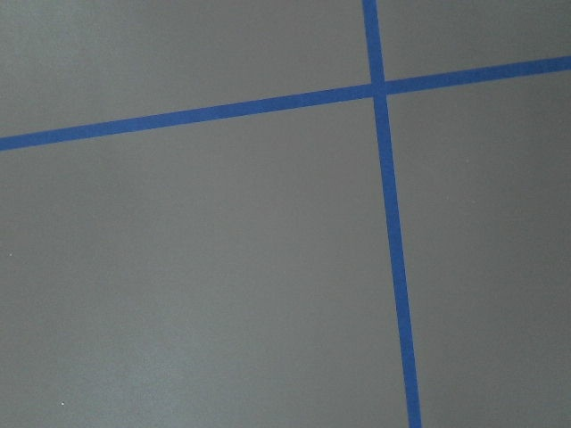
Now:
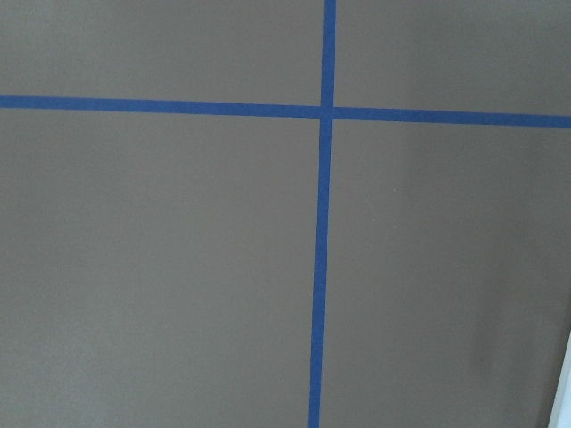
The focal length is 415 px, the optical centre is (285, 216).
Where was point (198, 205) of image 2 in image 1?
[258, 211]
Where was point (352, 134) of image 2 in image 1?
[411, 107]
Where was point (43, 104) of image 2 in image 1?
[86, 134]
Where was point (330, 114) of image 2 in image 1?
[383, 90]
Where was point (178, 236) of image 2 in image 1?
[243, 247]
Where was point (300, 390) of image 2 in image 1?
[394, 389]
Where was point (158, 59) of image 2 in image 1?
[192, 65]
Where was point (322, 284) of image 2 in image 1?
[402, 275]
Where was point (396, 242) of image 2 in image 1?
[477, 218]
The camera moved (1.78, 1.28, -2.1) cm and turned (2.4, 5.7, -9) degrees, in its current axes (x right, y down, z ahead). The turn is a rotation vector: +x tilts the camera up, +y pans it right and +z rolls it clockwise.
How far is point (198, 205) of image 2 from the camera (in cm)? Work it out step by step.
In image 1: (258, 211)
Lens distortion: small
With the camera's turn undone = (258, 211) rotated by (-2.4, -5.7, 9) degrees = (216, 221)
Parallax in x = 216 - 198 = 18 px
Pixels from centre = 216 - 285 = -69 px
Depth = (focal length * move right - pixels from centre * move ahead) / parallax = (415 * 1.78 - (-69) * (-2.1)) / 18 = (738.7 - 144.9) / 18 = 593.8 / 18 = 33.0 cm
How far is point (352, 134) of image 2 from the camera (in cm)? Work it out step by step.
In image 1: (411, 107)
Lens distortion: small
With the camera's turn undone = (411, 107) rotated by (-2.4, -5.7, 9) degrees = (380, 145)
Parallax in x = 380 - 352 = 28 px
Pixels from centre = 380 - 285 = 95 px
Depth = (focal length * move right - pixels from centre * move ahead) / parallax = (415 * 1.78 - 95 * (-2.1)) / 28 = (738.7 - (-199.5)) / 28 = 938.2 / 28 = 33.5 cm
